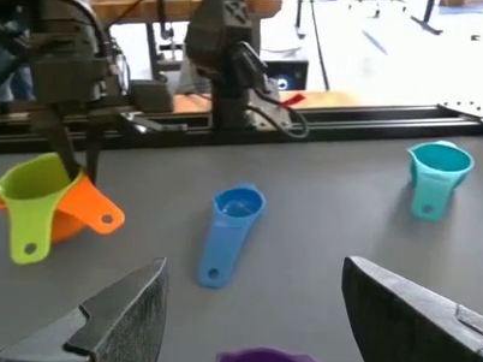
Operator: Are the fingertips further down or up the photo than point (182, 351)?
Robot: up
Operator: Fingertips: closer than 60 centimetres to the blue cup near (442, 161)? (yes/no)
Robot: yes
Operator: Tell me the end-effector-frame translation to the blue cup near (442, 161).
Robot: right by 24.4 centimetres, down by 5.4 centimetres and forward by 36.0 centimetres
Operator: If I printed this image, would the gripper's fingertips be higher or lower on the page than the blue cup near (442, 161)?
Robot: lower
